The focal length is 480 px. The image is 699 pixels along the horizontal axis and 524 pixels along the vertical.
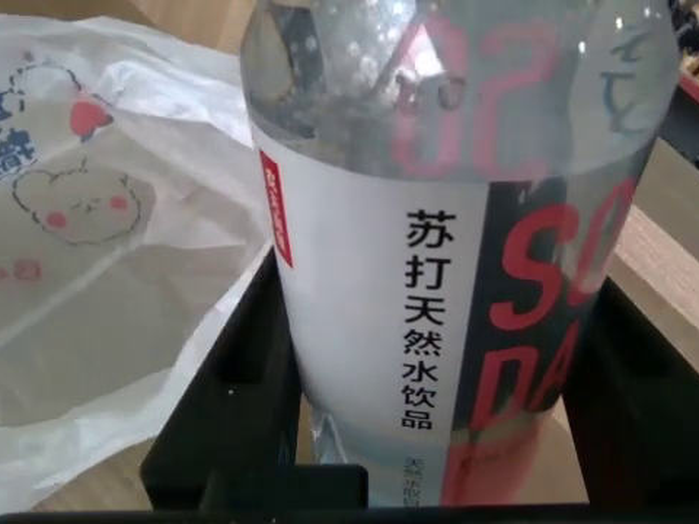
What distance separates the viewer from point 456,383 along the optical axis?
8.1cm

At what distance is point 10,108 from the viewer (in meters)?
0.30

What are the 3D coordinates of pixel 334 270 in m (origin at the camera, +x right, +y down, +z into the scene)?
(-0.002, 0.001, 0.072)

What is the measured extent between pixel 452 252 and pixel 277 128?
0.098ft

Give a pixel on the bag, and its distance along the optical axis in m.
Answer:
(45, 277), 0.353 m

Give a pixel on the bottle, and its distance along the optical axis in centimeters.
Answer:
(453,249), 6.3 centimeters

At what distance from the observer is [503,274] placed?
0.217 ft

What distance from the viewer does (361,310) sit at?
74mm

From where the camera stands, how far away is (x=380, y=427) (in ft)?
0.30

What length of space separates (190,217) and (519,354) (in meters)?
0.39

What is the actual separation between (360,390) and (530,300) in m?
0.04

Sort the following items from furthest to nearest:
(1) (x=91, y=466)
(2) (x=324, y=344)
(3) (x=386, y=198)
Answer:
(1) (x=91, y=466) > (2) (x=324, y=344) > (3) (x=386, y=198)

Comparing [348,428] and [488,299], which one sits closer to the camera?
[488,299]

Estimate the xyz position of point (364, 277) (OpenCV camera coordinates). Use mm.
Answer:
(2, 2, 70)

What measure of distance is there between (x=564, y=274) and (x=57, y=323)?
360mm

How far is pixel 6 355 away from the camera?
1.028ft

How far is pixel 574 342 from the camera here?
8.4 centimetres

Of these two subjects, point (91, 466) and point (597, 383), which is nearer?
point (597, 383)

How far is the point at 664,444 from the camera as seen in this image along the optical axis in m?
0.07
